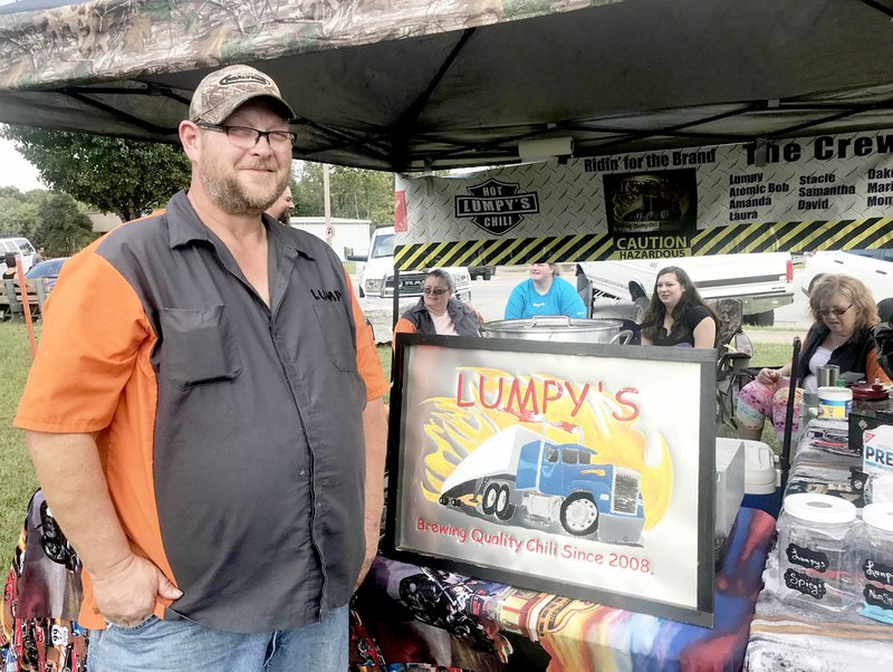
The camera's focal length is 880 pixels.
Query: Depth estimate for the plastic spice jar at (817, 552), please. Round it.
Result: 57 inches
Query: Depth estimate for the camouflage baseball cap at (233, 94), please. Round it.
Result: 59 inches
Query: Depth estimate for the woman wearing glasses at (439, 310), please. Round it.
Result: 196 inches
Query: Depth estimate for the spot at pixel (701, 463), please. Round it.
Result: 59 inches
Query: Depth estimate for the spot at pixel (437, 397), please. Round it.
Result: 69 inches
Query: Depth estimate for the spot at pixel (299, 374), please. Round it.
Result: 60 inches
